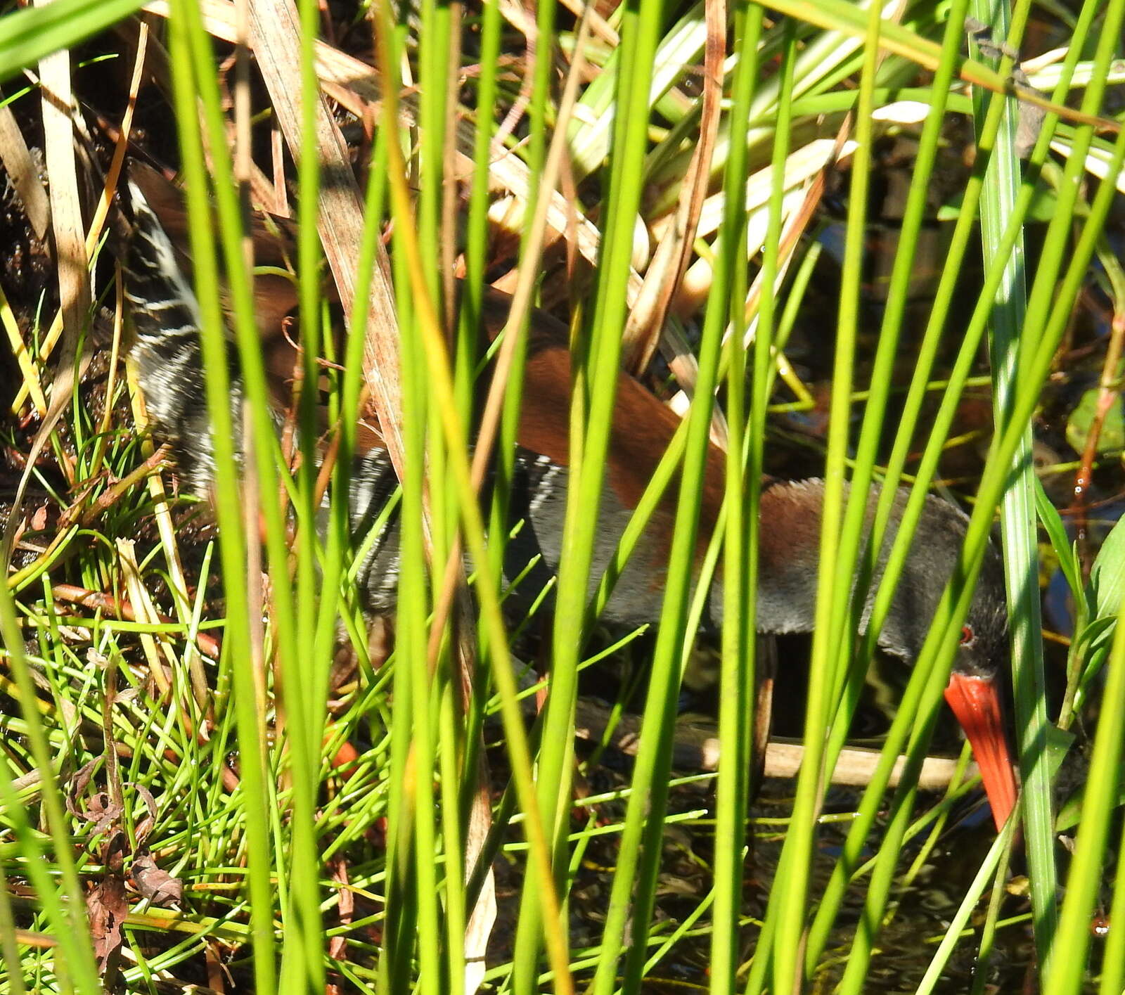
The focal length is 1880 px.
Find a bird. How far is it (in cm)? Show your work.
Pixel: (548, 486)
Endpoints: (129, 304), (1000, 662)
Size in the image = sqrt((1000 - 129)^2 + (662 - 304)^2) = 942 px
True size: about 25.0 cm
Depth = focal length * true size / size in the image = 1880 * 25.0 / 942 = 49.9 cm
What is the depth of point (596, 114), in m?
0.479
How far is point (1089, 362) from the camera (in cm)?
61.1
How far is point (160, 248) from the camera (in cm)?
49.5
